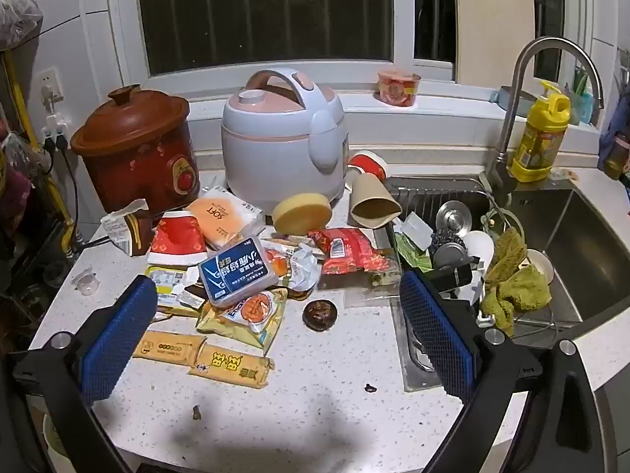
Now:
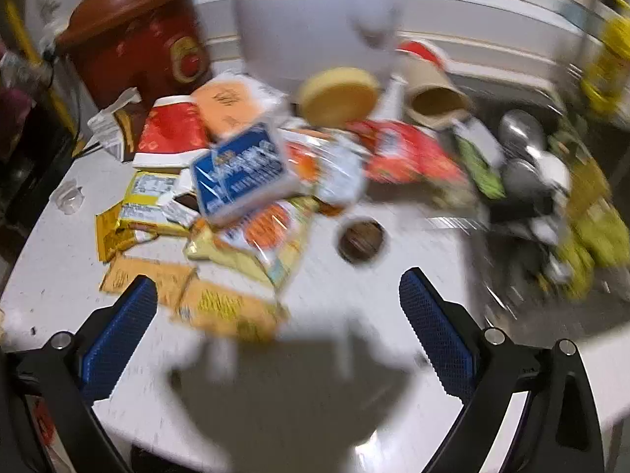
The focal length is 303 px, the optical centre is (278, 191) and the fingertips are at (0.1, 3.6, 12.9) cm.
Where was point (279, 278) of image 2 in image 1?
[266, 342]
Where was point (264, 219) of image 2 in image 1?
[253, 303]
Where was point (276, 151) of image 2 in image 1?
[260, 257]
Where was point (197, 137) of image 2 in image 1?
[198, 243]
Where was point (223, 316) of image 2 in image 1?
[230, 369]
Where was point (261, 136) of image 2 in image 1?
[250, 248]
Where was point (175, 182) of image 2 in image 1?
[182, 276]
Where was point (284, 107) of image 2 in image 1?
[260, 220]
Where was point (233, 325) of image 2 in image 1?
[237, 374]
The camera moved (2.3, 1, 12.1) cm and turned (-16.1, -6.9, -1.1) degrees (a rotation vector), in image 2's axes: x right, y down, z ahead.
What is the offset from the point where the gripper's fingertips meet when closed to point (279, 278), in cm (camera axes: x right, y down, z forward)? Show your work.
In image 1: (266, 342)
Lens distortion: too large to triangulate
Depth by eye ≈ 22.9 cm
Right of the camera ≈ 0.1 cm
Down from the camera ≈ 6.8 cm
Offset = (right, down, depth) - fingertips = (0.1, 6.8, 22.9) - (0.1, 3.6, 12.9) = (0.0, 3.2, 10.0) cm
Between the fingers? no
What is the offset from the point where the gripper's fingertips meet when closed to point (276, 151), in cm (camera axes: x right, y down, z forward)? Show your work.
In image 1: (260, 257)
Lens distortion: too large to triangulate
Depth by eye ≈ 23.3 cm
Right of the camera = (x - centre x) · depth / focal length = (276 - 278) · 23.3 / 303 = -0.2 cm
Down from the camera = (y - centre y) · depth / focal length = (151 - 191) · 23.3 / 303 = -3.1 cm
Offset = (right, down, depth) - fingertips = (-0.2, -3.1, 23.3) - (0.1, 3.6, 12.9) = (-0.3, -6.7, 10.4) cm
Between the fingers? no
